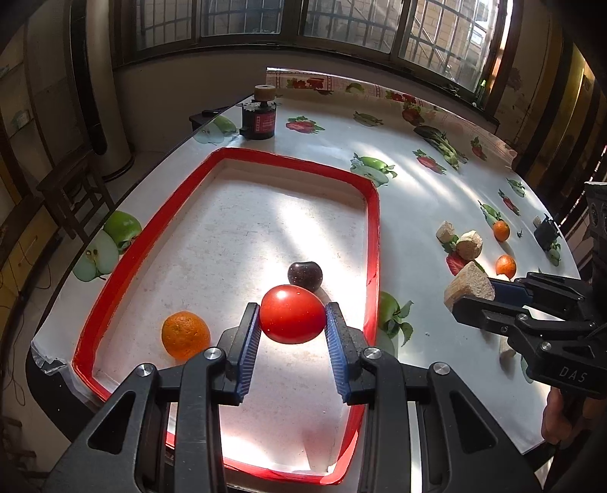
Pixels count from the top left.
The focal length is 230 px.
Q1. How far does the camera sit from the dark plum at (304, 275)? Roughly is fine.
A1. about 7 inches

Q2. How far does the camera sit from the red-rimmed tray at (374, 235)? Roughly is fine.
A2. about 9 inches

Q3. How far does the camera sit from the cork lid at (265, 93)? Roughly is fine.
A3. about 12 inches

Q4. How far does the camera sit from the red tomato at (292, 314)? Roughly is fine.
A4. about 4 inches

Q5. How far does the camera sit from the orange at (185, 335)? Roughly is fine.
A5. about 5 inches

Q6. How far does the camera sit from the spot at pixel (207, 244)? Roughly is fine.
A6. about 9 inches

